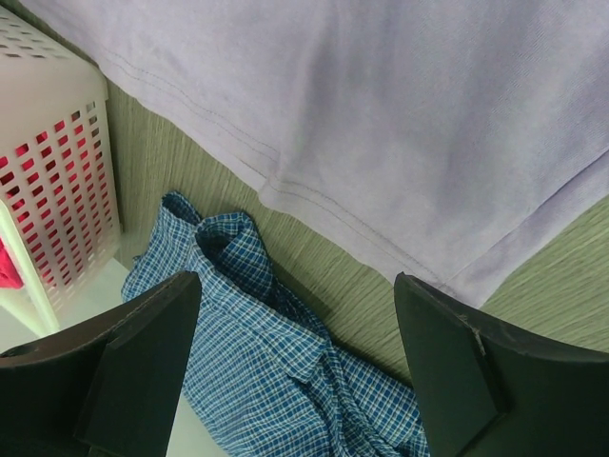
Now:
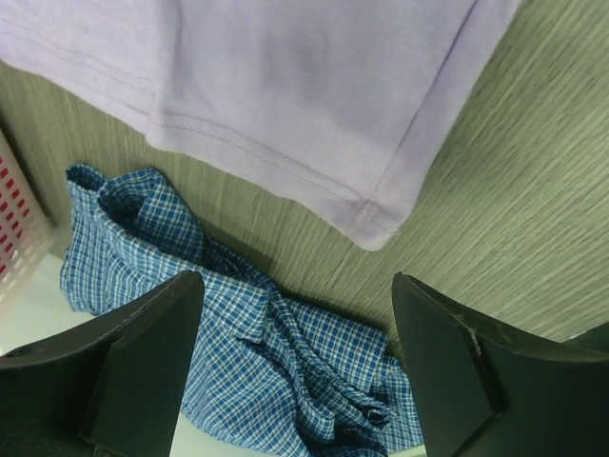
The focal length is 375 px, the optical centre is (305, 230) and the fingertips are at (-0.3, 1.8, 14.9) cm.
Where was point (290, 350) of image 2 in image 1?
[333, 396]
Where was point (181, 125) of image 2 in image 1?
[293, 191]
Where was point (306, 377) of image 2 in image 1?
[343, 423]
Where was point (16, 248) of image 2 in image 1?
[94, 250]
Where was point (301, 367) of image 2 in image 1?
[340, 412]
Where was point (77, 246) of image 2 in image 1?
[149, 259]
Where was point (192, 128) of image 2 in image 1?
[301, 195]
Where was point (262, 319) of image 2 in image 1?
[315, 364]
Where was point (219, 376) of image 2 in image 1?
[260, 405]
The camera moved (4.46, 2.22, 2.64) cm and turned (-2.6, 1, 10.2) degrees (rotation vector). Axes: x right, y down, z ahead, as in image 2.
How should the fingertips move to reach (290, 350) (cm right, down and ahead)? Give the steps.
In image 1: (333, 396)
Lens distortion: small
With the camera's turn undone = (333, 396) rotated by (2.6, -1, -10.2) degrees = (353, 369)
Disparity in x = 353 - 290 = 63 px
Pixels from centre = 353 - 305 = 48 px
Depth = (focal length · move right - pixels from centre · move ahead) / disparity = (375 · 4.46 - 48 · 2.64) / 63 = (1672.5 - 126.72) / 63 = 1545.78 / 63 = 24.5 cm
Right of the camera = (x - centre x) · depth / focal length = (290 - 305) · 24.5 / 375 = -1.0 cm
Down from the camera = (y - centre y) · depth / focal length = (350 - 230) · 24.5 / 375 = 7.8 cm
Offset = (right, down, depth) - fingertips = (-1.0, 7.8, 24.5) - (-0.3, 1.8, 14.9) = (-0.7, 6.0, 9.6) cm
Between the fingers? no
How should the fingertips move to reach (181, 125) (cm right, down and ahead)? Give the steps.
In image 1: (293, 191)
Lens distortion: small
With the camera's turn undone = (293, 191) rotated by (2.6, -1, -10.2) degrees = (278, 177)
Disparity in x = 278 - 181 = 97 px
Pixels from centre = 278 - 305 = -27 px
Depth = (focal length · move right - pixels from centre · move ahead) / disparity = (375 · 4.46 - (-27) · 2.64) / 97 = (1672.5 - (-71.28)) / 97 = 1743.78 / 97 = 18.0 cm
Right of the camera = (x - centre x) · depth / focal length = (181 - 305) · 18.0 / 375 = -6.0 cm
Down from the camera = (y - centre y) · depth / focal length = (125 - 230) · 18.0 / 375 = -5.0 cm
Offset = (right, down, depth) - fingertips = (-6.0, -5.0, 18.0) - (-0.3, 1.8, 14.9) = (-5.7, -6.8, 3.1) cm
Between the fingers? no
